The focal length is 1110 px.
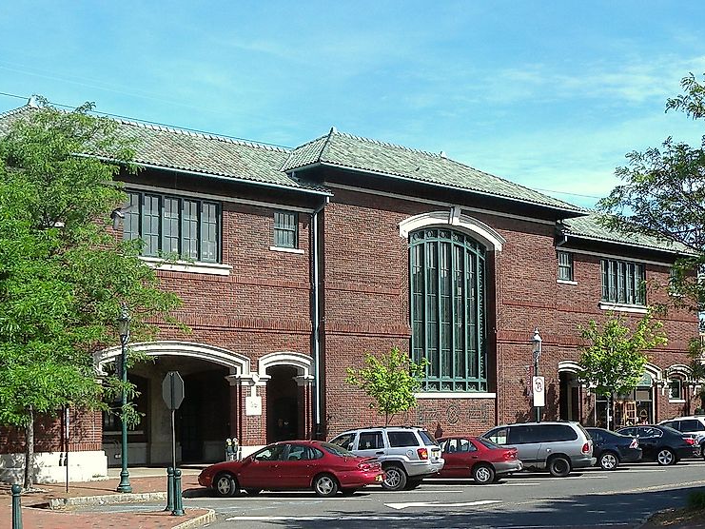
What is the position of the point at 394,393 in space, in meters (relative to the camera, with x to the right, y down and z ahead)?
(1.27, 3.92, 33.66)

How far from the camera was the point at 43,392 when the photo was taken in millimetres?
21453

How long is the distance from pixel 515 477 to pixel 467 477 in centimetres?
255

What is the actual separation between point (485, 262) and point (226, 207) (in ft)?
36.6

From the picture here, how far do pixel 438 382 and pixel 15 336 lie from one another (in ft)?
68.5

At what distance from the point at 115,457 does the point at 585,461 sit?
1434 cm

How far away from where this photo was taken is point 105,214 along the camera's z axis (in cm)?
2781

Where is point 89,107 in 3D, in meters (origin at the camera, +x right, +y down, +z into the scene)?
(-6.34, -3.80, 26.69)

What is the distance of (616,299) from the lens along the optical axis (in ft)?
149

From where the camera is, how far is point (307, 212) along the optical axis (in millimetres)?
34340

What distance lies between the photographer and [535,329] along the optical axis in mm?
40861

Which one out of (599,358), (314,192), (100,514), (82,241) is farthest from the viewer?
(599,358)

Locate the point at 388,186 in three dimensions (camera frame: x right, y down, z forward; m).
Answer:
(1.19, -2.54, 36.28)

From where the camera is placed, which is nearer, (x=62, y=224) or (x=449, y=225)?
(x=62, y=224)

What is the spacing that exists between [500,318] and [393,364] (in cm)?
659

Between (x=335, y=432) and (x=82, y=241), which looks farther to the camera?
(x=335, y=432)

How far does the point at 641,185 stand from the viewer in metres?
18.3

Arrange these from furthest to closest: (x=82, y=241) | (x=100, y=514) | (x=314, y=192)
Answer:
(x=314, y=192), (x=82, y=241), (x=100, y=514)

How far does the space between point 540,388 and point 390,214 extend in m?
7.49

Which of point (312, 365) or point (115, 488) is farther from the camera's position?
point (312, 365)

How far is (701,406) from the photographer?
49.6 metres

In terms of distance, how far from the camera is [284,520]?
19825 mm

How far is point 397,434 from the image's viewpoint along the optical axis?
27550 millimetres
